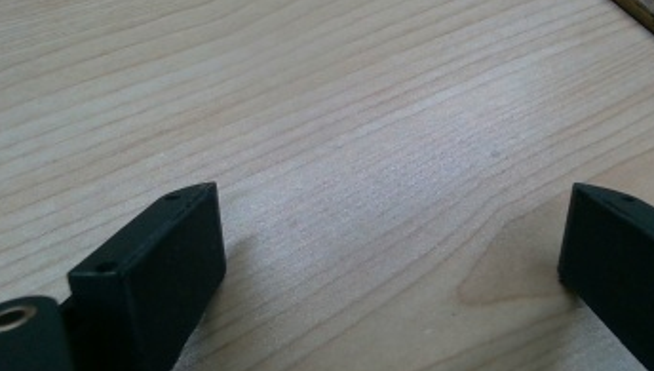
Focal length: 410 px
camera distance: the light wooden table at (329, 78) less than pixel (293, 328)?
Nope.

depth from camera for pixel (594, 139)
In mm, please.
The camera is 116 mm from pixel (594, 139).

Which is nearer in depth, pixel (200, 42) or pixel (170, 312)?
Pixel (170, 312) is nearer the lens.

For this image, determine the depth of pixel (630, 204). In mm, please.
The camera is 74 mm from pixel (630, 204).

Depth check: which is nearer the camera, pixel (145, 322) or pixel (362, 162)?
Closer: pixel (145, 322)

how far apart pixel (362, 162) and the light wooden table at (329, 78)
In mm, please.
Estimated: 32 mm.

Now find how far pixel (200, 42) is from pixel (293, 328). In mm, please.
It comes to 98 mm.

